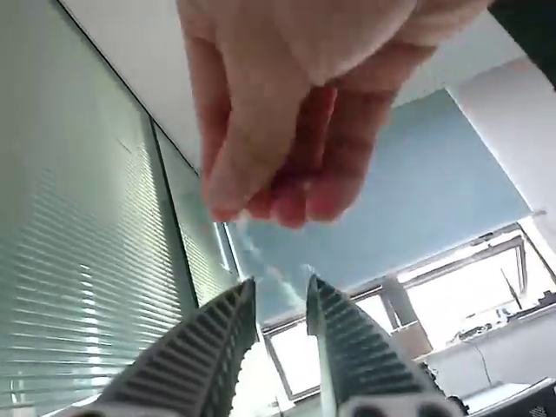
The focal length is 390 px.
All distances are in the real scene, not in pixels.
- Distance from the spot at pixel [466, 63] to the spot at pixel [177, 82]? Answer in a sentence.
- The actual distance between the spot at pixel [177, 82] and the spot at pixel [466, 63] is close to 1.51 m.
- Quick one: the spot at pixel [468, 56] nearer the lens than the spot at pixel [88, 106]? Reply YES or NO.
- NO
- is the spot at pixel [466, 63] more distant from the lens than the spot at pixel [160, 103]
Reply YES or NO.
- YES
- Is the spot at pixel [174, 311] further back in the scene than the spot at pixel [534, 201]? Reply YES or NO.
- NO
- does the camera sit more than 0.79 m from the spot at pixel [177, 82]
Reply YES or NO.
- YES
